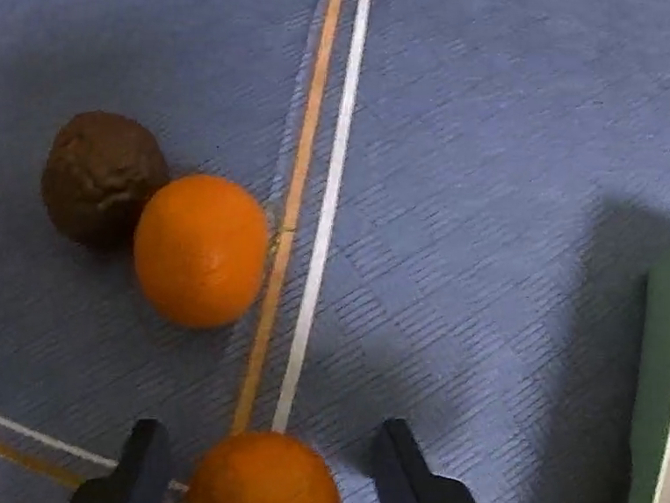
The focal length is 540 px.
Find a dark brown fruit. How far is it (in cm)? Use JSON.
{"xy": [104, 168], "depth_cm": 12.8}
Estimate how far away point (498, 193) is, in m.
0.140
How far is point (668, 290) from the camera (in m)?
0.112
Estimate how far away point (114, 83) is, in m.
0.164
